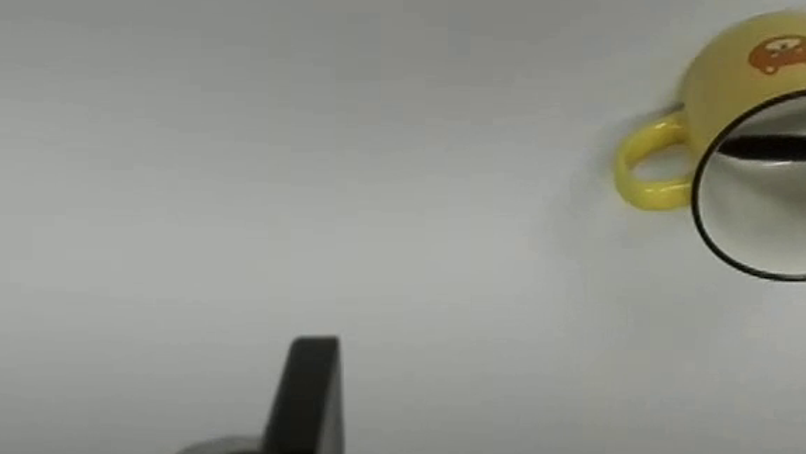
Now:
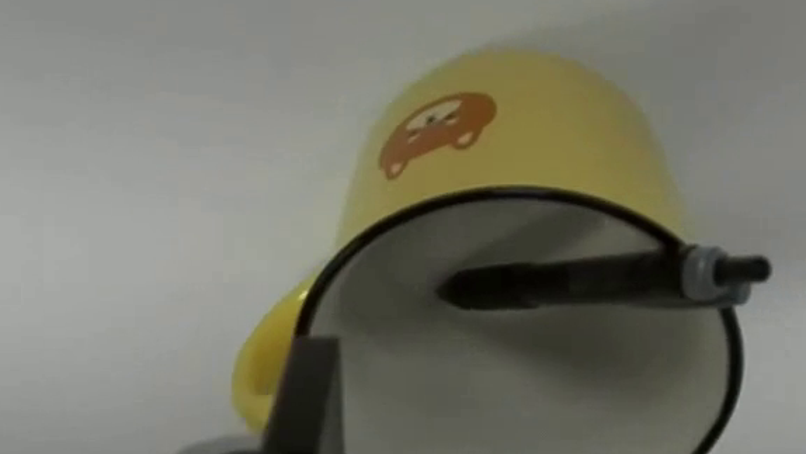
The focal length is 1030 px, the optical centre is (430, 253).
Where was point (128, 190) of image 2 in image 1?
[554, 48]
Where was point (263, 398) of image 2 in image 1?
[640, 182]
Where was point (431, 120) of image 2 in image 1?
[784, 47]
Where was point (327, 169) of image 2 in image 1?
[678, 60]
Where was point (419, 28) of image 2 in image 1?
out of view
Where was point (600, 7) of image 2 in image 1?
out of view
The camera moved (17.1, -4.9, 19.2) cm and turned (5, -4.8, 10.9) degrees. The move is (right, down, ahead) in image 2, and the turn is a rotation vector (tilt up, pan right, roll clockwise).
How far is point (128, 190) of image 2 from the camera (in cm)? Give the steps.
In image 1: (554, 48)
Lens distortion: small
Corrected for the turn = (554, 48) rotated by (-5, 4.8, -10.9) degrees = (607, 110)
Disparity in x = 607 - 128 = 479 px
Pixels from centre = 607 - 430 = 177 px
Depth = (focal length × move right - pixels from centre × move ahead) / disparity = (1030 × 17.1 - 177 × 19.2) / 479 = (17613 - 3398.4) / 479 = 14214.6 / 479 = 29.7 cm
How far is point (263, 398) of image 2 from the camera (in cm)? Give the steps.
In image 1: (640, 182)
Lens distortion: small
Corrected for the turn = (640, 182) rotated by (-5, 4.8, -10.9) degrees = (721, 224)
Disparity in x = 721 - 263 = 458 px
Pixels from centre = 721 - 430 = 291 px
Depth = (focal length × move right - pixels from centre × move ahead) / disparity = (1030 × 17.1 - 291 × 19.2) / 458 = (17613 - 5587.2) / 458 = 12025.8 / 458 = 26.3 cm
